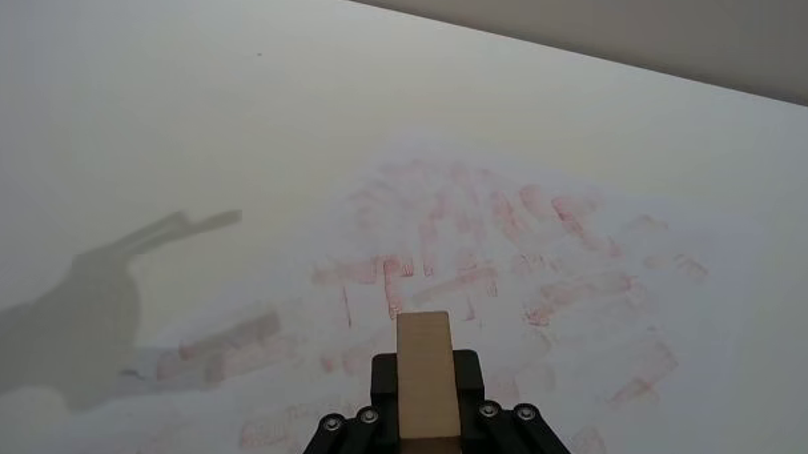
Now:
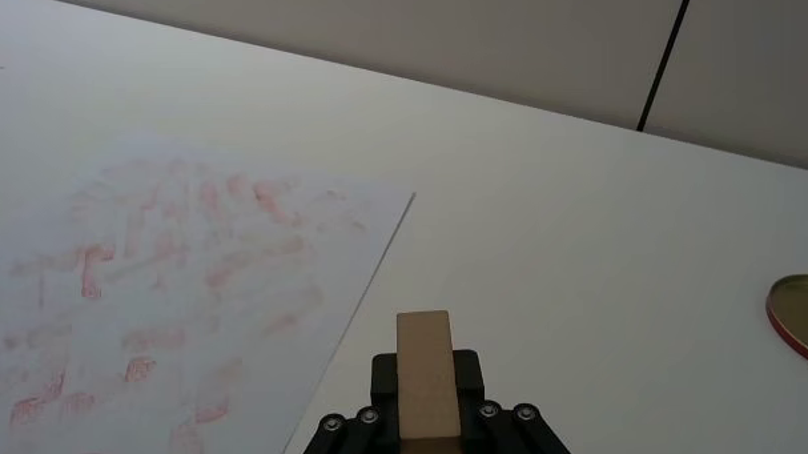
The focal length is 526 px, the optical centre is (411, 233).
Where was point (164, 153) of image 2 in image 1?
[441, 155]
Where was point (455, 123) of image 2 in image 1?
[784, 139]
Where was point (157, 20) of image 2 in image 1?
[401, 10]
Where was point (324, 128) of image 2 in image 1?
[615, 137]
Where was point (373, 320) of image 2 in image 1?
[754, 399]
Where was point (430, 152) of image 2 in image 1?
[762, 175]
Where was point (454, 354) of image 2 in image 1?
on the gripper
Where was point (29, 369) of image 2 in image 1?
[353, 402]
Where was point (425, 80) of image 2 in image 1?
[723, 84]
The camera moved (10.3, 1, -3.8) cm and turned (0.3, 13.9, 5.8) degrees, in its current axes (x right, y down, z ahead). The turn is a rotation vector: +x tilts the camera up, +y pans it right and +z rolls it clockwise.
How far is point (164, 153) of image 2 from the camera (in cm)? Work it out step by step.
In image 1: (441, 155)
Lens distortion: small
Corrected for the turn = (441, 155) rotated by (-0.3, -13.9, -5.8) degrees = (304, 160)
Disparity in x = 304 − 164 = 140 px
Pixels from centre = 304 − 411 = -107 px
Depth = (focal length × move right − pixels from centre × move ahead) ÷ disparity = (526 × 10.3 − (-107) × (-3.8)) ÷ 140 = (5417.8 − 406.6) ÷ 140 = 5011.2 ÷ 140 = 35.8 cm
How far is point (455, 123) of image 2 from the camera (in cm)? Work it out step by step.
In image 1: (784, 139)
Lens distortion: small
Corrected for the turn = (784, 139) rotated by (-0.3, -13.9, -5.8) degrees = (608, 126)
Disparity in x = 608 − 455 = 153 px
Pixels from centre = 608 − 411 = 197 px
Depth = (focal length × move right − pixels from centre × move ahead) ÷ disparity = (526 × 10.3 − 197 × (-3.8)) ÷ 153 = (5417.8 − (-748.6)) ÷ 153 = 6166.4 ÷ 153 = 40.3 cm
